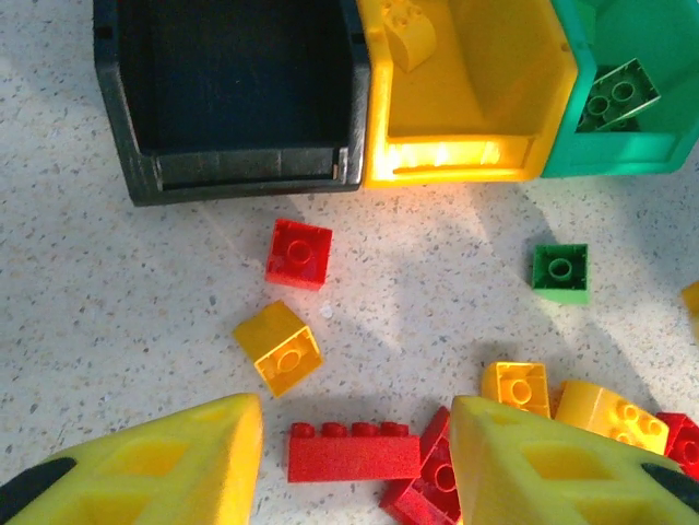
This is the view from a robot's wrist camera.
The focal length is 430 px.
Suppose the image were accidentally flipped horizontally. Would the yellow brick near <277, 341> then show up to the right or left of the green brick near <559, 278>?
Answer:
right
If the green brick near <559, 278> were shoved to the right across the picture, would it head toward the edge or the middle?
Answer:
the edge
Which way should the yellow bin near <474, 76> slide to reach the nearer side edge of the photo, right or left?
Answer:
right
